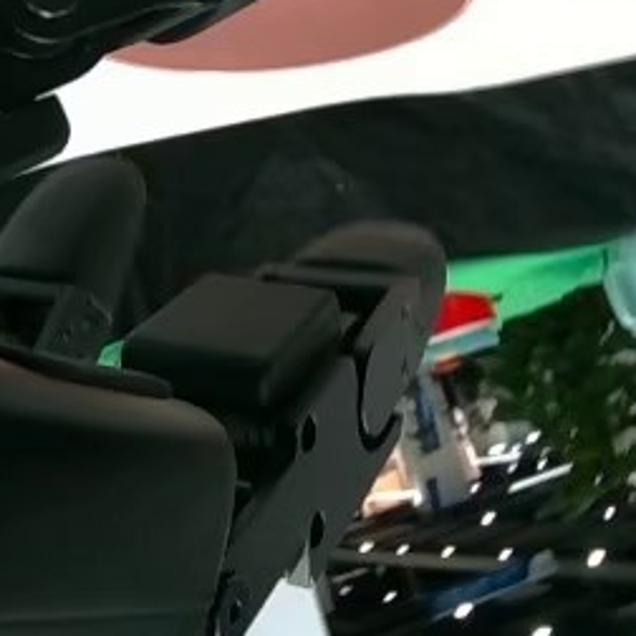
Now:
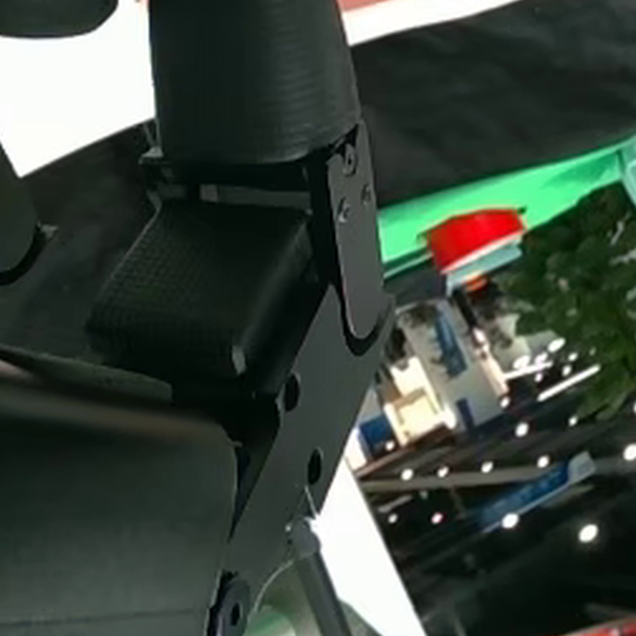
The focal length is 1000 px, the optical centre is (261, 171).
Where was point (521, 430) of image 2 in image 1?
[487, 518]
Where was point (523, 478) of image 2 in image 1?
[482, 568]
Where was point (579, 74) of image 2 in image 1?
[571, 167]
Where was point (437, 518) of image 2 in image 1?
[390, 597]
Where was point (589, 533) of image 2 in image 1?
out of view
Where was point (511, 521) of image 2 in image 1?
[463, 611]
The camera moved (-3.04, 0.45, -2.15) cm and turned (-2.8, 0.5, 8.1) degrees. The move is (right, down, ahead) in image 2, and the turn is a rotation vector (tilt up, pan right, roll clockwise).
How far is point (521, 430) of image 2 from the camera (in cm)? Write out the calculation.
Same point in image 1: (487, 518)
Lens distortion: small
Corrected for the turn = (487, 518) rotated by (2.8, -0.5, -8.1) degrees = (517, 430)
Parallax in x = 517 - 521 = -4 px, too small to triangulate
Depth ≈ 521.7 cm
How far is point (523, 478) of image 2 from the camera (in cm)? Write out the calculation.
Same point in image 1: (482, 568)
Lens distortion: small
Corrected for the turn = (482, 568) rotated by (2.8, -0.5, -8.1) degrees = (518, 478)
Parallax in x = 518 - 523 = -5 px, too small to triangulate
Depth ≈ 515.0 cm
